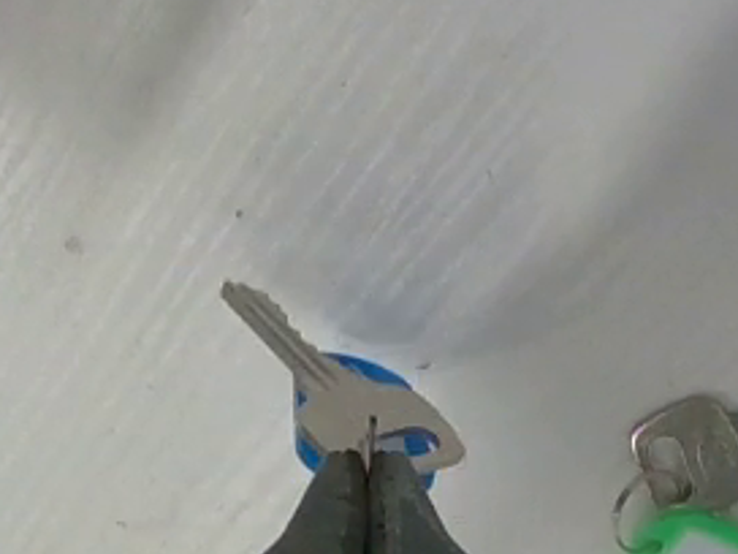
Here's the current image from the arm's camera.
Using depth, how far is point (63, 403) from point (175, 90), in cm?
Answer:
Around 6.6 cm.
Guess how far point (63, 403) is from the lens. (Unit: cm)
Answer:
It's 20.8 cm away.
How far are point (131, 123) and point (253, 433) from each other, in cm?
Answer:
My estimate is 6.3 cm.
What's the camera's distance to point (253, 433), in cm?
Answer:
20.8 cm.
Give me the direct distance from point (419, 270) to point (416, 549). (Unit: cm)
Answer:
Straight line: 10.0 cm.
What's the distance to point (175, 90) from the camera position, in cm?
Answer:
Estimated at 19.0 cm.
Tell me the distance from the viewpoint to point (419, 270). (Unit: cm)
Answer:
That's 19.7 cm.
